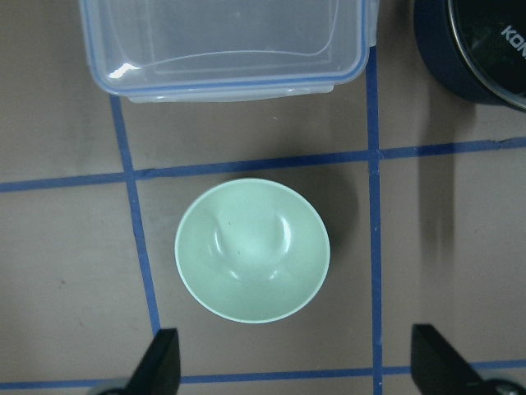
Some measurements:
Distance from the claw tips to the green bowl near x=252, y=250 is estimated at 0.22 m.
